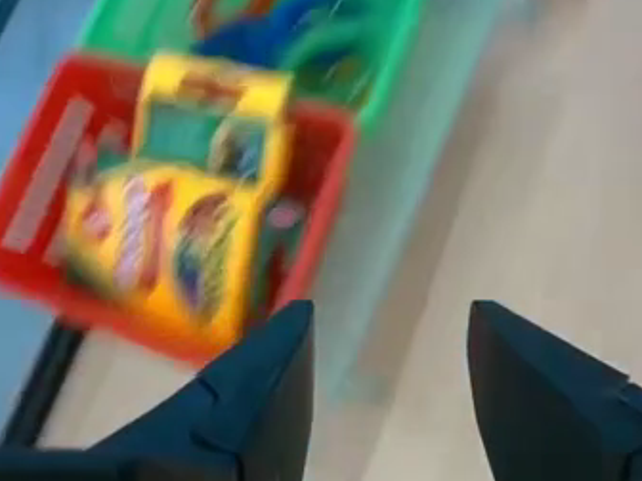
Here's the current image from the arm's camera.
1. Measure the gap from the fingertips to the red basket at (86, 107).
Approx. 23.1 cm
